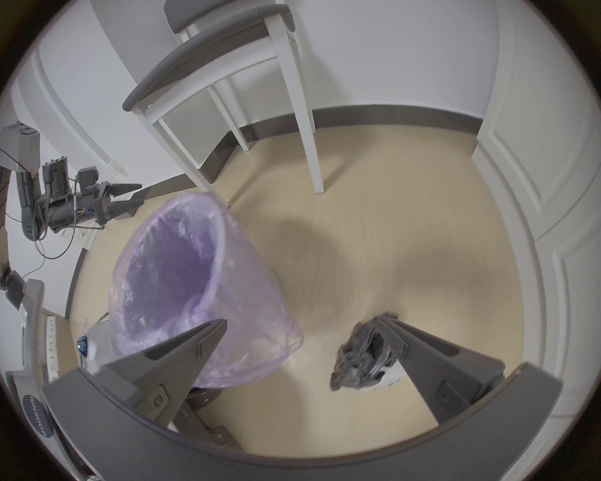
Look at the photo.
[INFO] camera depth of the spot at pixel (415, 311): 26.7 cm
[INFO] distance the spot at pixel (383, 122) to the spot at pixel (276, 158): 48.6 cm
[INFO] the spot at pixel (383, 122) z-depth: 54.8 cm
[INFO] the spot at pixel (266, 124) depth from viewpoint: 64.1 cm
